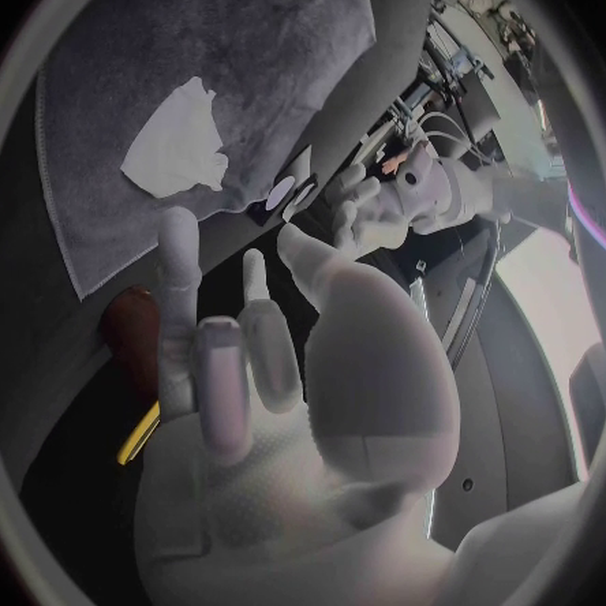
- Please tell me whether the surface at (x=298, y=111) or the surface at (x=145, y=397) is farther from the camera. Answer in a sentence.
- It would be the surface at (x=298, y=111).
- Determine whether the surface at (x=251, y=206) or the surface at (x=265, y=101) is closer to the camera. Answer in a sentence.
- The surface at (x=265, y=101) is closest.
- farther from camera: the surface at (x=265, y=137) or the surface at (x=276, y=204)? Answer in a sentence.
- The surface at (x=276, y=204) is more distant.
